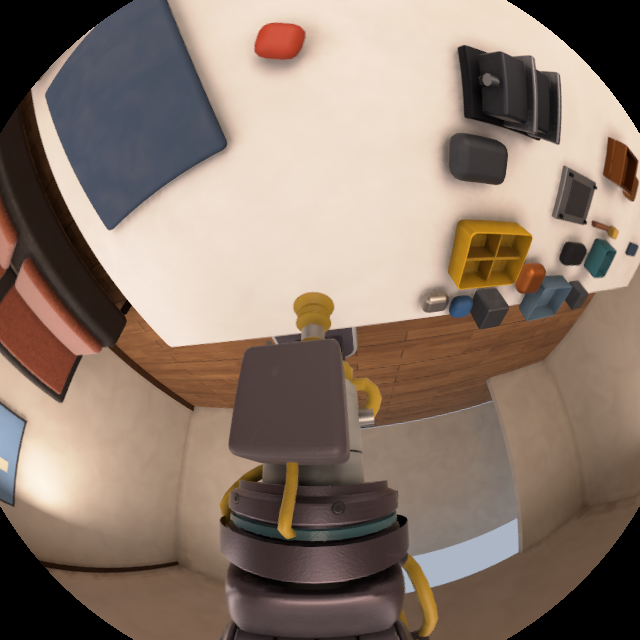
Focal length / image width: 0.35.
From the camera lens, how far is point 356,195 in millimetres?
234

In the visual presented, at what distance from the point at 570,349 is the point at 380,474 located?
378.0cm

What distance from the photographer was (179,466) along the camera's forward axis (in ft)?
7.533

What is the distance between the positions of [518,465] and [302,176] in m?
3.531

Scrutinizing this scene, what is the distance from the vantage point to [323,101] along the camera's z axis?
15.0 cm

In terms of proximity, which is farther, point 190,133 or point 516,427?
point 516,427

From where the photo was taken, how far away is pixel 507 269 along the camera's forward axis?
0.287 meters

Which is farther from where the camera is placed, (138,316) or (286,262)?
(138,316)

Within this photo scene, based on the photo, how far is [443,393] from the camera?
273.0cm

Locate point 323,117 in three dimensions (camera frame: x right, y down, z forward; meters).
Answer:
(0.004, -0.210, 0.164)

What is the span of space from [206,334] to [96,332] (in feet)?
4.152

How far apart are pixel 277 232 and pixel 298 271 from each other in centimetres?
6.9

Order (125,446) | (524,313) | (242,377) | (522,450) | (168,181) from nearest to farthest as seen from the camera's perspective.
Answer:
(242,377) → (168,181) → (524,313) → (125,446) → (522,450)

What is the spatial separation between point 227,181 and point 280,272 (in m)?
0.151

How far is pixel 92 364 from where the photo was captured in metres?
1.413

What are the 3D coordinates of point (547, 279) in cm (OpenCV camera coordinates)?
(48.4, -8.6, 29.2)

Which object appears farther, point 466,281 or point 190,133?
point 466,281

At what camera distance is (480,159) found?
6.07 inches

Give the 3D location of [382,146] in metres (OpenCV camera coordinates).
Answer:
(0.069, -0.191, 0.187)

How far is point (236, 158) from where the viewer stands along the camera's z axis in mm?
193

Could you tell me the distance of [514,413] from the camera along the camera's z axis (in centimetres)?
205.4

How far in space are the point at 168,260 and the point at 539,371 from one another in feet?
14.281

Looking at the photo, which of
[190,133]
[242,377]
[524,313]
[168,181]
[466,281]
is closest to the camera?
[242,377]
